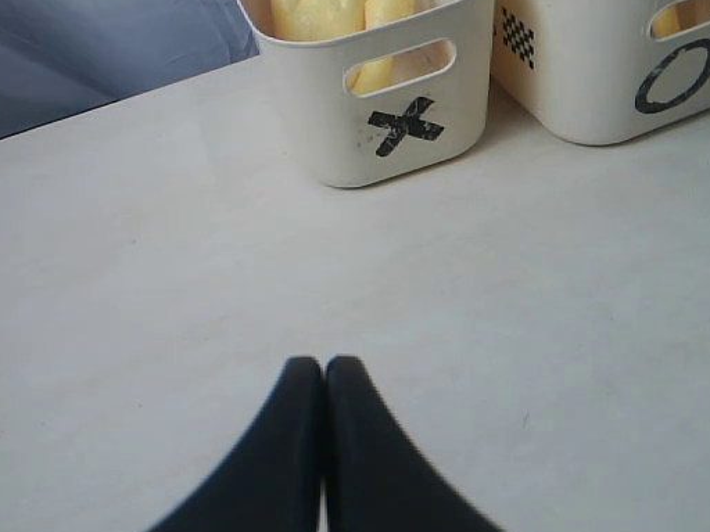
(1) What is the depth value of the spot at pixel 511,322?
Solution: About 44.5 cm
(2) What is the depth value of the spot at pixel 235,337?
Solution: About 46.7 cm
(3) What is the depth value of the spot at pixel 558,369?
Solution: About 42.0 cm
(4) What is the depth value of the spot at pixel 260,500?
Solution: About 7.4 cm
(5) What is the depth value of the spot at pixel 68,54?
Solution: About 83.6 cm
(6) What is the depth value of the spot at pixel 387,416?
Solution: About 9.5 cm
